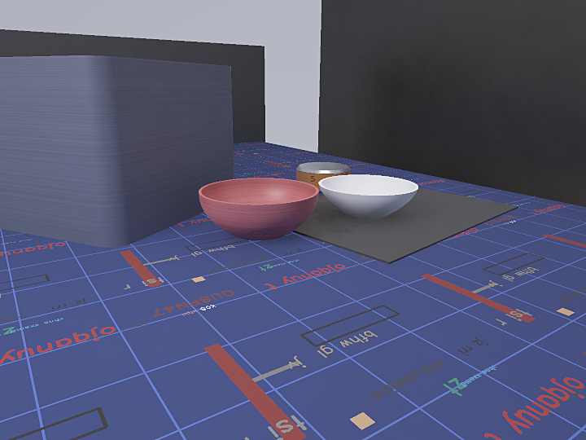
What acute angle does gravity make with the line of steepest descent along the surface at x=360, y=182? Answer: 33 degrees
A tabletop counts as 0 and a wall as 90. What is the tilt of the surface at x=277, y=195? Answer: 63 degrees
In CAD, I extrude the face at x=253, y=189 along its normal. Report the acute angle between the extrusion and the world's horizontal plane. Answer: 17 degrees
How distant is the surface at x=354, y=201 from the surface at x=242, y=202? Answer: 13.4 centimeters
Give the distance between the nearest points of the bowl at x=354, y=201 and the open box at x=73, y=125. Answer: 13.5 centimeters
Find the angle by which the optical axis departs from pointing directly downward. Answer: 73 degrees
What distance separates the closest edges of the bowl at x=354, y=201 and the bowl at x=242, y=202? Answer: 2.2 centimeters
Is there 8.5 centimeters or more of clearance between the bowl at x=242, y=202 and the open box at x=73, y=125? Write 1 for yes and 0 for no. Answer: 0
